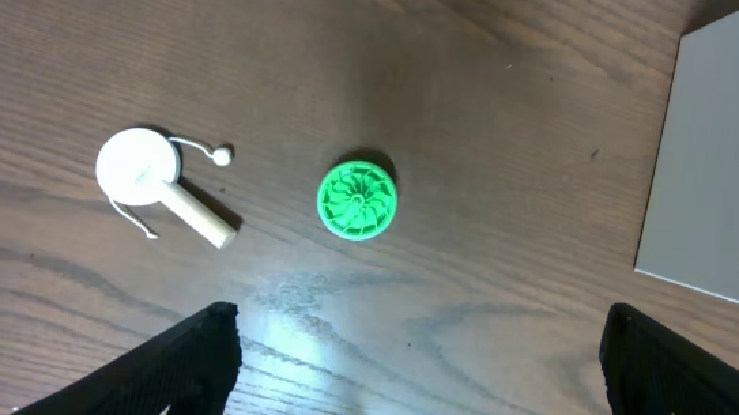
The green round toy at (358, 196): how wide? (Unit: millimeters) 51 mm.
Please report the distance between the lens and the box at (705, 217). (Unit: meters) 0.276 m.
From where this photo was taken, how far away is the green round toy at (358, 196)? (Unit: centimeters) 28.7 cm.
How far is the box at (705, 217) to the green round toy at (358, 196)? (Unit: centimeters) 22.0 cm.
